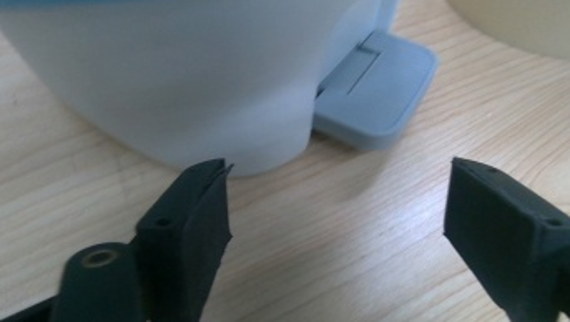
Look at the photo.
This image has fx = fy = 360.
What is the Euclidean distance between the spot at pixel (311, 186) and the spot at pixel (289, 271) (cm)? Round it.
4 cm
Checking: how far is the spot at pixel (449, 77) from my camera right now (cm)? Round it.
21 cm
Give the depth of the spot at pixel (90, 118) relative to the camera. In cm, please. Round it.
17 cm
